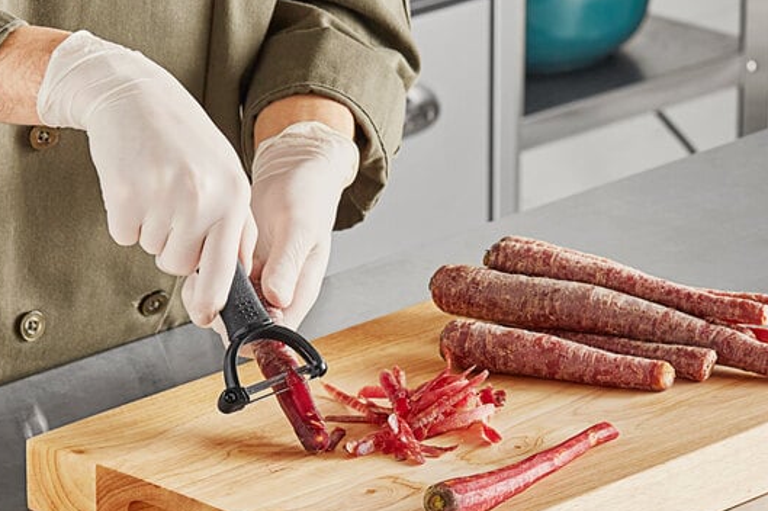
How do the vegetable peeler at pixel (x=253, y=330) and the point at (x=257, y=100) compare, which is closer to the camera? vegetable peeler at pixel (x=253, y=330)
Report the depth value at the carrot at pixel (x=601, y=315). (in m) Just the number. 1.80
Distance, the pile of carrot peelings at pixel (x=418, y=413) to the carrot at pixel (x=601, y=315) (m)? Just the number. 0.15
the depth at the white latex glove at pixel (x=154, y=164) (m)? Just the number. 1.70
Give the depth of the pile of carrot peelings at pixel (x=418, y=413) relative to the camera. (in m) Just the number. 1.71
